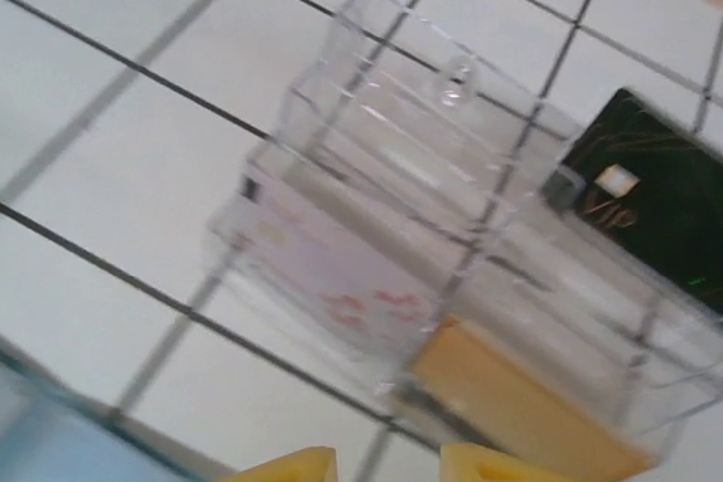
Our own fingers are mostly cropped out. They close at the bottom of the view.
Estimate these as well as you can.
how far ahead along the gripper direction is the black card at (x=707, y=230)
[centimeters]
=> 12.0 cm
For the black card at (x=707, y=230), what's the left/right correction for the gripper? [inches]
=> 4.4 in to the right
